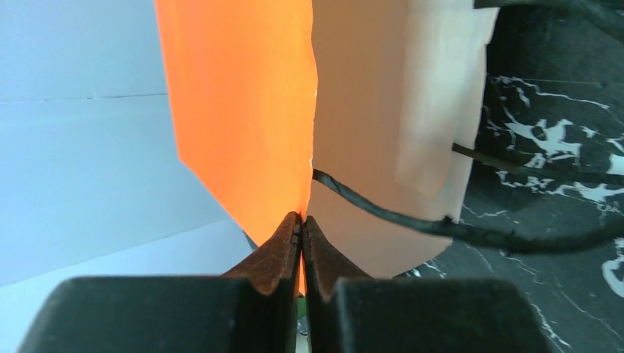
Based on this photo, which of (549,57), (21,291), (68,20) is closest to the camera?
(549,57)

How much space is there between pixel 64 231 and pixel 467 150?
2.412 ft

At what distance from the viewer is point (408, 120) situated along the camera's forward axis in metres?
0.199

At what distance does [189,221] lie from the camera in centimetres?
79.6

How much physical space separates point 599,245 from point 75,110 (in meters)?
0.610

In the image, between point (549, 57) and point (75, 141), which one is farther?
point (75, 141)

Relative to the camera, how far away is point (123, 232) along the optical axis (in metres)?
0.711

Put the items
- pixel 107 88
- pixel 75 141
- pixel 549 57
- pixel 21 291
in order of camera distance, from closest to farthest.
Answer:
pixel 549 57 → pixel 107 88 → pixel 75 141 → pixel 21 291

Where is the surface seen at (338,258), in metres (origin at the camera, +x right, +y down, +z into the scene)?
(0.009, 0.022, 0.089)

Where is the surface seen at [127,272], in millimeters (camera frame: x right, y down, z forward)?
(-407, 211, 718)

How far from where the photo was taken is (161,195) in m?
0.686

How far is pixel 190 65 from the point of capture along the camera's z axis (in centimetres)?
27.0

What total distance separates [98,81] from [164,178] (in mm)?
239

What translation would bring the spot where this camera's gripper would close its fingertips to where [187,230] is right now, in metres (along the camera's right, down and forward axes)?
(-0.305, 0.114, 0.670)

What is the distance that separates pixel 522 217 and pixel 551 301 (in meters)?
0.054

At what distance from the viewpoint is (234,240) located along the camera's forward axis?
829 mm

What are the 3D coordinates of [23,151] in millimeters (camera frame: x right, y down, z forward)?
(-437, -43, 484)

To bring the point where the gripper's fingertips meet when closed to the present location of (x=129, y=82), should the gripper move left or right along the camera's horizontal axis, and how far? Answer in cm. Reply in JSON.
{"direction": "left", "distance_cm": 26.9}

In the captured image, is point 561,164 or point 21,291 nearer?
point 561,164

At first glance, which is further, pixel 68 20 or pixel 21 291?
pixel 21 291

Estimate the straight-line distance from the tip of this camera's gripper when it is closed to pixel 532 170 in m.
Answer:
0.143

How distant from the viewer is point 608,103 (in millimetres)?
150

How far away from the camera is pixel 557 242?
183 mm

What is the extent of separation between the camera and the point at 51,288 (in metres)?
0.672

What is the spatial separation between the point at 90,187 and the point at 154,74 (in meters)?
0.259

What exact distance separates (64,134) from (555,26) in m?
0.607

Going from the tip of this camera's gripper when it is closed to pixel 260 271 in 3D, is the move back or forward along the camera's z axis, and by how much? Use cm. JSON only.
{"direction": "back", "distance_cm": 7.1}
